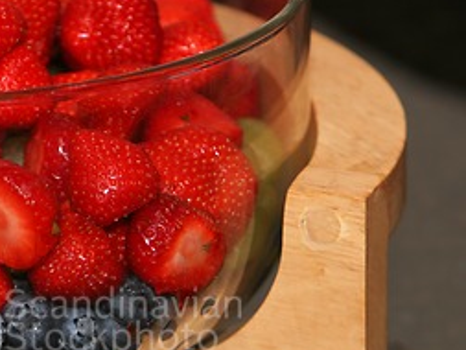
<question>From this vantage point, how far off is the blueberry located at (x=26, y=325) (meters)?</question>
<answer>approx. 0.594 meters</answer>
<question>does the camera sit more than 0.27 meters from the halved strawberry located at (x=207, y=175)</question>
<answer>yes</answer>
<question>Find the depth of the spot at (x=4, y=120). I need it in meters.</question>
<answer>approx. 0.586 meters</answer>
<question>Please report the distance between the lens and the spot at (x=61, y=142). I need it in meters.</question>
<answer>approx. 0.593 meters</answer>
